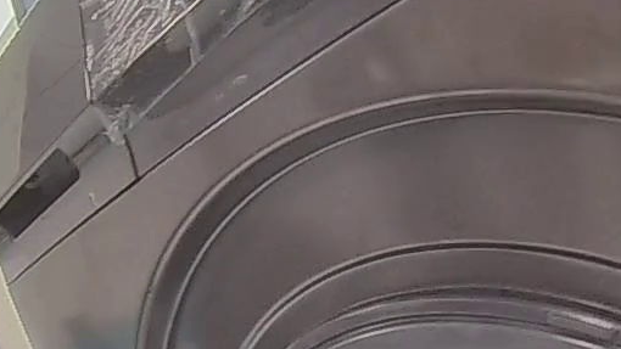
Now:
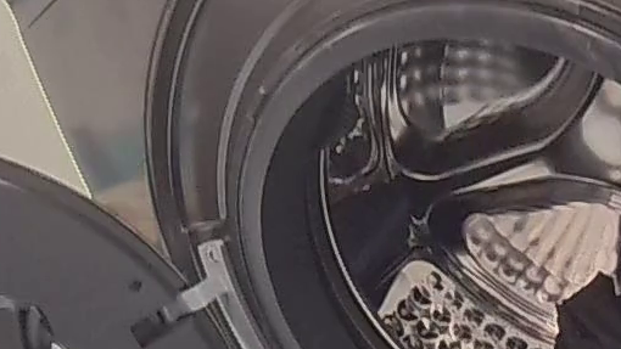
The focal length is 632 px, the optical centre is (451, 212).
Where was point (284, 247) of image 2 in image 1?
out of view
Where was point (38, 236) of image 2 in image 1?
out of view
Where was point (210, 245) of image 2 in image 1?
out of view
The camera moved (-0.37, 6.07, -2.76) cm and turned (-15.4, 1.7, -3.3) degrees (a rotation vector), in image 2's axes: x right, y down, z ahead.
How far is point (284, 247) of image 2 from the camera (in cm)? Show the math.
In image 1: out of view, so can't triangulate
Depth: about 38.3 cm
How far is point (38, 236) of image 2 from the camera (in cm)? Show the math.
In image 1: out of view, so can't triangulate
Depth: about 32.2 cm
